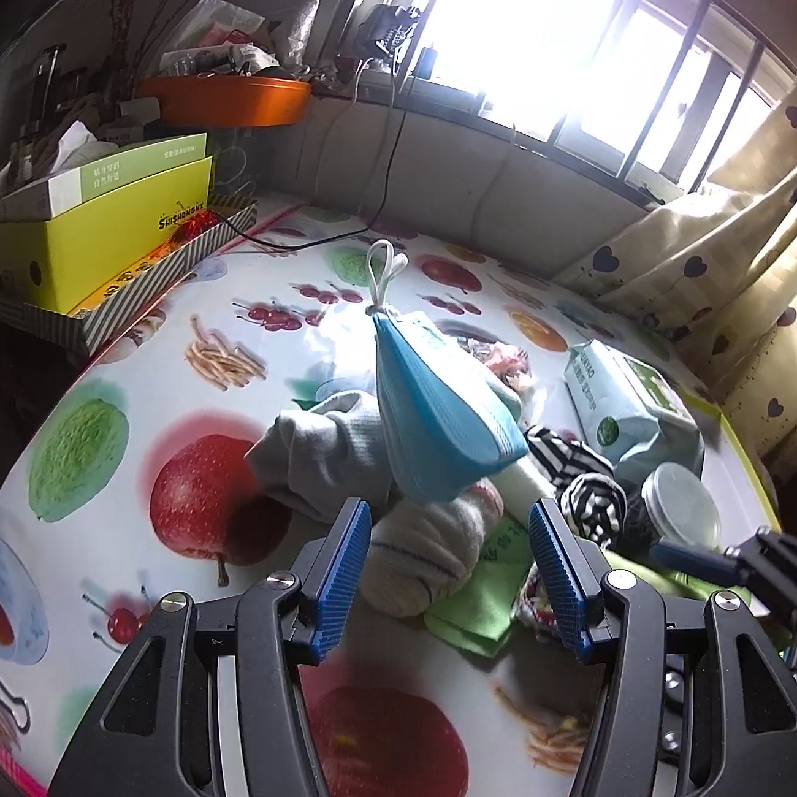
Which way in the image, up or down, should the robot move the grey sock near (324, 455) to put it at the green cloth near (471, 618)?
down
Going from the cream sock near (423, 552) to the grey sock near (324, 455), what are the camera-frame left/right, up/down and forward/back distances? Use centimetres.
5 left, 4 up, 2 forward
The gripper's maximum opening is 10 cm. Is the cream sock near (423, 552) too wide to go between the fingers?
No
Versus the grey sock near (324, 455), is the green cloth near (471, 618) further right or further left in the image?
right
